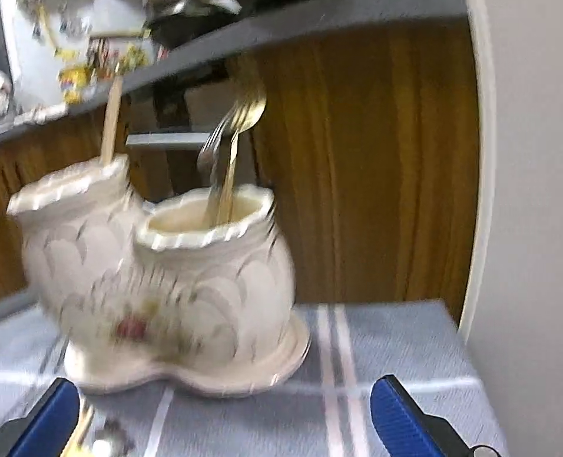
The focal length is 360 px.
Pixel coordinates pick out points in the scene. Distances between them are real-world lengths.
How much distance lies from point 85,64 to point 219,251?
1.901 meters

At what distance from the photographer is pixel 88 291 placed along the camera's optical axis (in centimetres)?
17.8

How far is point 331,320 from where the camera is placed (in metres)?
0.282

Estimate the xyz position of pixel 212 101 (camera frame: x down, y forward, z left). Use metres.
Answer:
(-0.246, 0.659, 0.123)

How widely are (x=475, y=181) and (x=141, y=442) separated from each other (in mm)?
379

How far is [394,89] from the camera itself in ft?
1.242

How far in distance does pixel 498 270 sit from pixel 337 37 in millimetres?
324

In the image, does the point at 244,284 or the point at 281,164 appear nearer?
the point at 244,284

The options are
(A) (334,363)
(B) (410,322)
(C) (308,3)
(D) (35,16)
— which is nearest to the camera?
(A) (334,363)

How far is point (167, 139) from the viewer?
0.775 meters

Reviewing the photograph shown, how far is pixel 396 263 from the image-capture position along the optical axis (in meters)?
0.463

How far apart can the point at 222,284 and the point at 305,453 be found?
0.107 metres

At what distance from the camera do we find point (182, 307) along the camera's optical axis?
17.8cm

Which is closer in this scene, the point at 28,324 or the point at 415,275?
the point at 28,324

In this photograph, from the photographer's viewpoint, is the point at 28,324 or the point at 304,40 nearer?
the point at 28,324

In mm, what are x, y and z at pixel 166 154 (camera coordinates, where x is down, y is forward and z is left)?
(-199, 895, 291)

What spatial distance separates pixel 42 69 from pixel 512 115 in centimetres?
207.8

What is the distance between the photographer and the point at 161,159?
94.3 centimetres

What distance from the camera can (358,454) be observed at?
169 millimetres

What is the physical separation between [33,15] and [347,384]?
221.4cm

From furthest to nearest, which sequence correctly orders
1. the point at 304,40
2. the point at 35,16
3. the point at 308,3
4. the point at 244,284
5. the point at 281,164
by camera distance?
1. the point at 35,16
2. the point at 281,164
3. the point at 304,40
4. the point at 308,3
5. the point at 244,284

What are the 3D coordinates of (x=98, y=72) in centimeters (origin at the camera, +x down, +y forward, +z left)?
(-83.4, 156.3, 88.2)

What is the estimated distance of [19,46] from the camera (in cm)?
141.4
